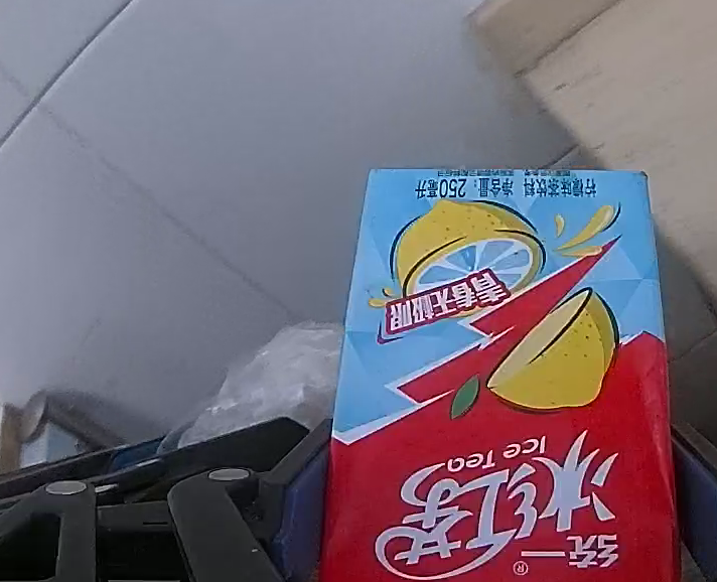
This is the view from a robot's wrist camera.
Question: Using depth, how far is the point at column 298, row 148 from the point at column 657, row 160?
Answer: 8.1 inches

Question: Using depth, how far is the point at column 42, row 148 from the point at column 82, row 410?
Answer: 7.8 inches

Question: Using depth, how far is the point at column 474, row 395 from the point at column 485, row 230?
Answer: 1.4 inches

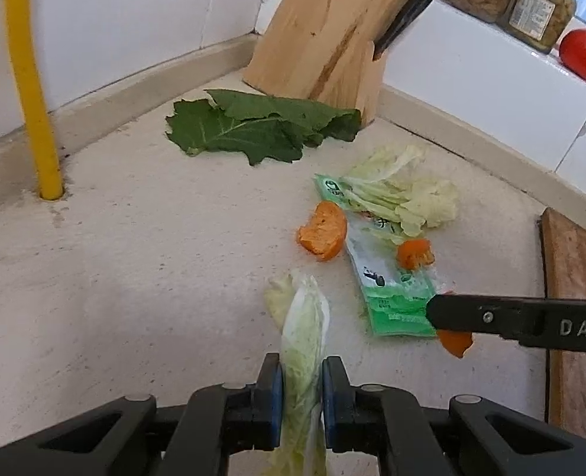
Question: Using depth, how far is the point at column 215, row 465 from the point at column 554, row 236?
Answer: 17.6 inches

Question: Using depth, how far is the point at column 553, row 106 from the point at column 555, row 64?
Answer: 2.1 inches

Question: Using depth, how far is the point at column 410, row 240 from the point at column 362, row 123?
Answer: 7.6 inches

